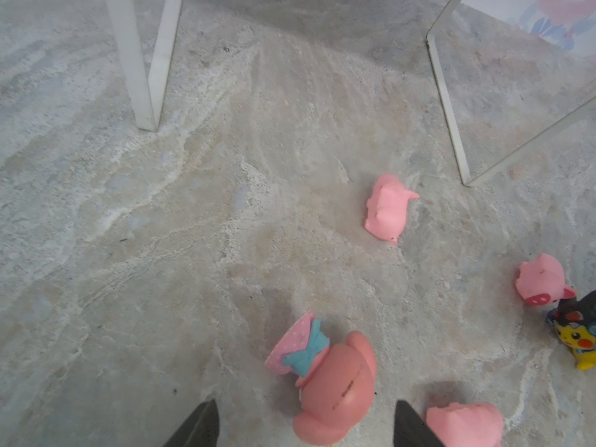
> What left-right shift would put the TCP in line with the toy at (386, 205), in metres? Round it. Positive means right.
0.06
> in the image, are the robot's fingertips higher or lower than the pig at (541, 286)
lower
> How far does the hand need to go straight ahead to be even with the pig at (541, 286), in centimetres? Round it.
13
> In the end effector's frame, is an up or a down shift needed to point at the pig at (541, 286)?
down
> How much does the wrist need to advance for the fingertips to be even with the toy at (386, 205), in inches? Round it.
5
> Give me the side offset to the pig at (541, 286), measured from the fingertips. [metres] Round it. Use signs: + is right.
0.19
